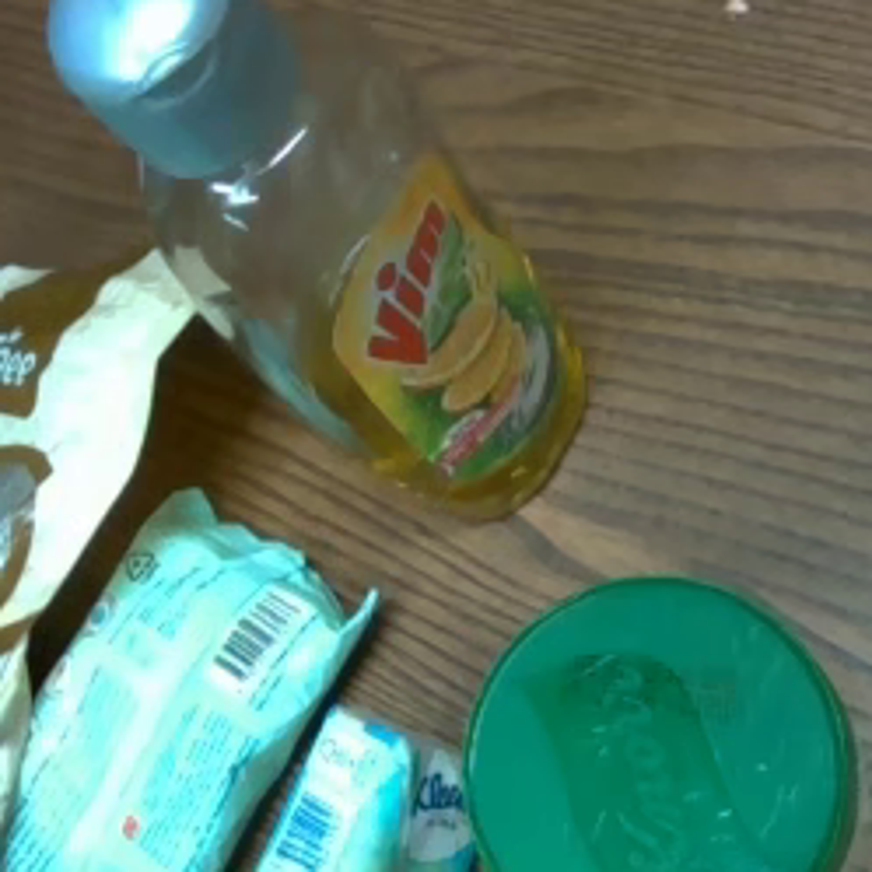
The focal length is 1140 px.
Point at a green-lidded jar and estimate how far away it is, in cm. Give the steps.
Location: (663, 793)
Edge pixels: (467, 773), (856, 773)
Span in the image = 856 - 467 = 389 px
True span ≈ 6.5 cm
Distance from the camera = focal length * true span / span in the image = 1140 * 6.5 / 389 = 19.0 cm
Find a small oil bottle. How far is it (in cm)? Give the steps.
Location: (344, 257)
Edge pixels: (197, 297), (436, 138)
Span in the image = sqrt((436 - 197)^2 + (297 - 138)^2) = 287 px
True span ≈ 5.2 cm
Distance from the camera = focal length * true span / span in the image = 1140 * 5.2 / 287 = 20.7 cm
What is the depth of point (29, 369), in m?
0.31
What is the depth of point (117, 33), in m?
0.16
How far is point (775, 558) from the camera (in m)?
0.28
